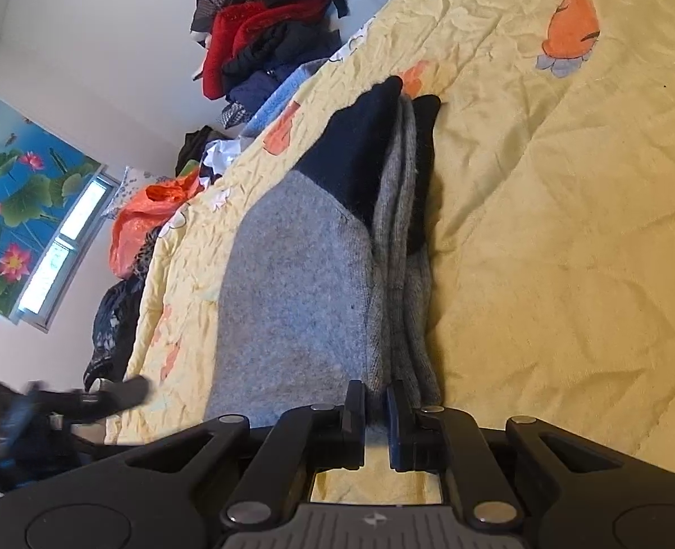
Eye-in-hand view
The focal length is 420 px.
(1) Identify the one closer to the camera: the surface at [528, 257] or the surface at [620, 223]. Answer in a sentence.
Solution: The surface at [620, 223] is nearer the lens.
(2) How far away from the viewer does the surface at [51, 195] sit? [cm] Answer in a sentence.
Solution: Its depth is about 215.1 centimetres.
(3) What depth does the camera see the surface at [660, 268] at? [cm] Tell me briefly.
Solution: Looks like 10.6 centimetres.
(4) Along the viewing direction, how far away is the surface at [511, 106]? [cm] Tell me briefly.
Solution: Roughly 21.0 centimetres from the viewpoint.
